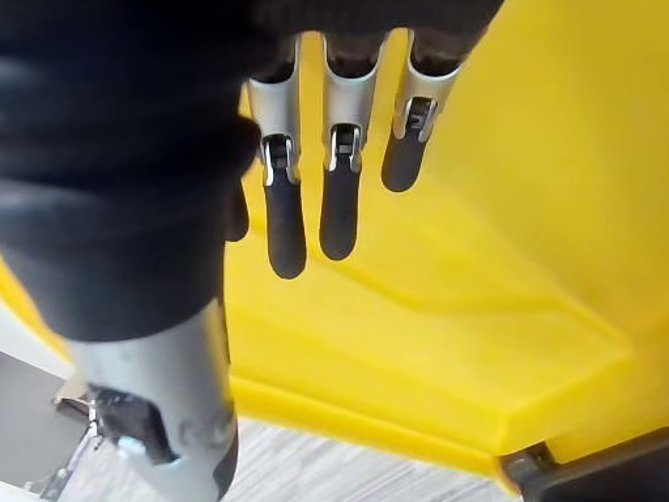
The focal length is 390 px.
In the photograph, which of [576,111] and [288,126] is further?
[576,111]

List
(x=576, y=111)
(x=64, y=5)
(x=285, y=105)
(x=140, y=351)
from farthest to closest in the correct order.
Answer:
(x=576, y=111), (x=285, y=105), (x=140, y=351), (x=64, y=5)

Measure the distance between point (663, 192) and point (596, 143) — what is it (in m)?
0.053

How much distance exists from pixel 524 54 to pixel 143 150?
173mm

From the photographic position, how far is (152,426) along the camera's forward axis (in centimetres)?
6.3

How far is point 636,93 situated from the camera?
0.625 feet

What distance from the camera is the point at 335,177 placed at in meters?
0.130

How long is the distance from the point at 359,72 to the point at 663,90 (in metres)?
0.167

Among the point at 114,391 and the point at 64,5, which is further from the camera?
the point at 114,391

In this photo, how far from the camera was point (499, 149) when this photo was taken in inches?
7.76

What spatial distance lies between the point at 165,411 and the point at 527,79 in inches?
7.31

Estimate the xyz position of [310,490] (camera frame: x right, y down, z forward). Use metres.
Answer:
(-0.063, 0.616, 1.006)

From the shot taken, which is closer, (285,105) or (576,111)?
(285,105)

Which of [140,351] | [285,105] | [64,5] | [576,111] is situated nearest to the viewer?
[64,5]

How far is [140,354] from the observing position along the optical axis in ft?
0.190

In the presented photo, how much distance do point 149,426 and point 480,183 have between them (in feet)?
0.618

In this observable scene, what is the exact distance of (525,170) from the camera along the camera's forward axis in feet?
0.682

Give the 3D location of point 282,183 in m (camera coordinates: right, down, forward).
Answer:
(-0.017, -0.022, 0.126)

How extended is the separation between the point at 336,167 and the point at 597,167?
6.21 inches

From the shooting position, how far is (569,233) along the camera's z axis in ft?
0.775

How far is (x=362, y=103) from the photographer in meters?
0.114

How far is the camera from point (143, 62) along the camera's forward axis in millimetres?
41

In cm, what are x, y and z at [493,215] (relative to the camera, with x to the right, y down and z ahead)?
(8.4, -1.9, 22.0)
